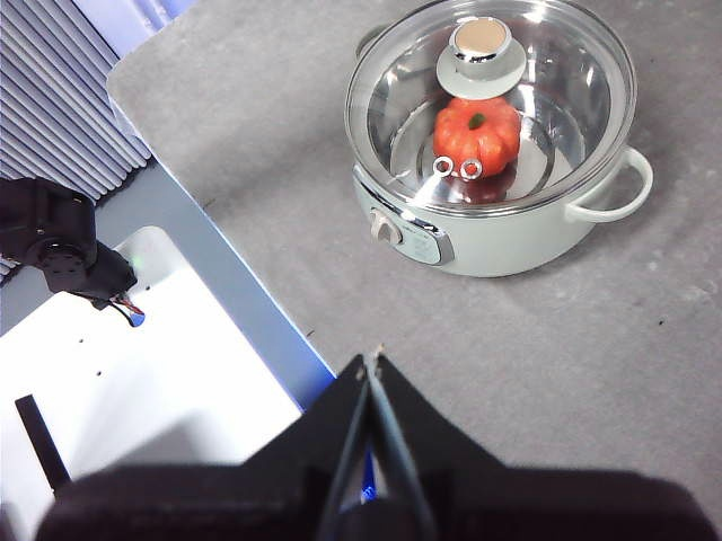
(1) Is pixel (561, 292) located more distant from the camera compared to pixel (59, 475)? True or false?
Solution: True.
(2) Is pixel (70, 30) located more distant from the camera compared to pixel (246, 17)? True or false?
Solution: True.
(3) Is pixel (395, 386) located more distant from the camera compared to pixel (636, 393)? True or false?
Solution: False.
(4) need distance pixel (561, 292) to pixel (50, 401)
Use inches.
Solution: About 21.3 in.
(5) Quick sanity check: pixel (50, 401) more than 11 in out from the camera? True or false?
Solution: True.
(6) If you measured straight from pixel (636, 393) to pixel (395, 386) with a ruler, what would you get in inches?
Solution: About 15.9 in.
